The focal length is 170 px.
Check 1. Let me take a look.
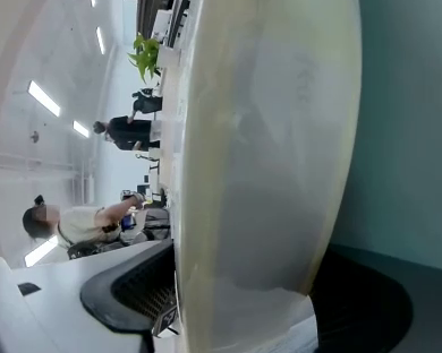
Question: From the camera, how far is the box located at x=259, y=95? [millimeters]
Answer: 52mm

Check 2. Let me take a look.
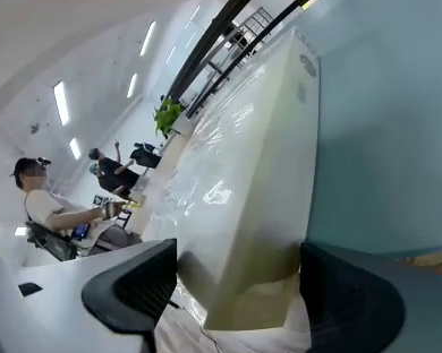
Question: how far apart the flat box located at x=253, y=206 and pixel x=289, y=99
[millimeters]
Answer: 92mm

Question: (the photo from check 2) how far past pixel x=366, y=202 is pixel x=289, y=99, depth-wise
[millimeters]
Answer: 42mm

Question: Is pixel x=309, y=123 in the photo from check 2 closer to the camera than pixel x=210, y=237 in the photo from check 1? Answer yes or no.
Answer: no

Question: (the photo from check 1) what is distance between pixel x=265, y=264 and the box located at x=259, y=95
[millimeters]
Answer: 66mm

